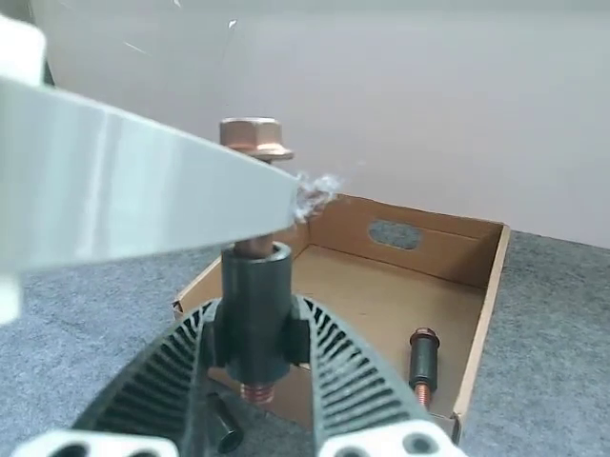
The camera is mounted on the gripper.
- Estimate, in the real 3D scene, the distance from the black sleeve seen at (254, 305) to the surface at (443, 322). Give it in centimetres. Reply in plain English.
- A string stretched from the black sleeve seen at (254, 305) to the surface at (443, 322) would measure 25.6 cm.
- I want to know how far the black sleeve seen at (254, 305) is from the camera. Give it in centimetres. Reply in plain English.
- From where the picture was taken, the black sleeve seen at (254, 305) is about 11.1 cm away.
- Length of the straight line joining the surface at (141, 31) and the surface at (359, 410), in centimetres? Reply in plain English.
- Going straight from the surface at (141, 31) to the surface at (359, 410) covers 56.8 cm.
